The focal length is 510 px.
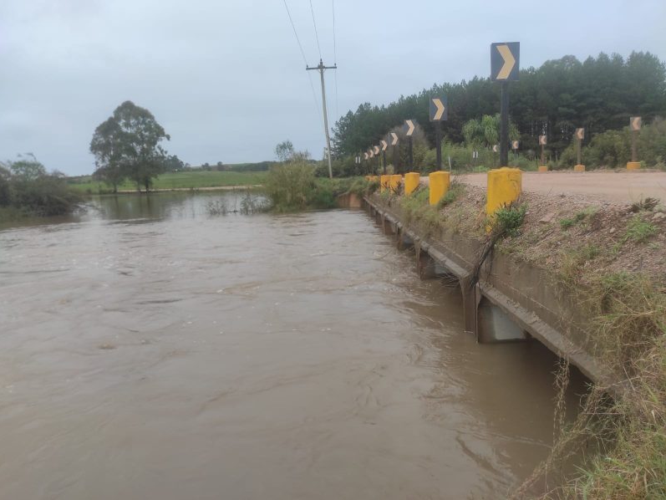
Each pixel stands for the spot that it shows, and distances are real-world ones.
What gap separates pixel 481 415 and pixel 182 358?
10.2 ft

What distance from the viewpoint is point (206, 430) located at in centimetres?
385

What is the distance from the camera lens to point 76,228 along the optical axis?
22162 millimetres

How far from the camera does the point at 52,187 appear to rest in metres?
30.8

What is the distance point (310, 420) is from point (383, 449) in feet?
2.25

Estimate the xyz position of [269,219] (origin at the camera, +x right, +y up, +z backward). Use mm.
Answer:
(-2755, 1322, -21951)

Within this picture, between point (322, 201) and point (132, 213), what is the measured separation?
1211cm

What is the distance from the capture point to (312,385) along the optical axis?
4586 millimetres

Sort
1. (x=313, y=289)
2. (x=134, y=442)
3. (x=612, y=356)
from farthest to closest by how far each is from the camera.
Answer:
(x=313, y=289)
(x=134, y=442)
(x=612, y=356)

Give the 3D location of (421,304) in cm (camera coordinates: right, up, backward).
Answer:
(123, -76, -702)

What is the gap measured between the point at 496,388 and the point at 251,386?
215 centimetres

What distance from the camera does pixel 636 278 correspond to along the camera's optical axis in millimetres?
2878

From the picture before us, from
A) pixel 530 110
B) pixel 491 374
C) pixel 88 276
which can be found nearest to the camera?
pixel 491 374

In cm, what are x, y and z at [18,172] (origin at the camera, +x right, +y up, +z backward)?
(-1912, 470, -3078)

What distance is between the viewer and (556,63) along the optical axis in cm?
4555

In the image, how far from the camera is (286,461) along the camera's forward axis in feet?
11.3

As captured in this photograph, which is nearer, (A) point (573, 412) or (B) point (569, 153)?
(A) point (573, 412)

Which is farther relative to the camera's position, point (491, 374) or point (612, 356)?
point (491, 374)

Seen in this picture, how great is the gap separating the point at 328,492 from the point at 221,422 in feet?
3.95

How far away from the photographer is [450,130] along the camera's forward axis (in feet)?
138

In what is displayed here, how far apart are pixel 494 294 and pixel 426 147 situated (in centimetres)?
2571

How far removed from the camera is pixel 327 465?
338cm

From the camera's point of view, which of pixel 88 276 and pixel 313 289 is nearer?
pixel 313 289
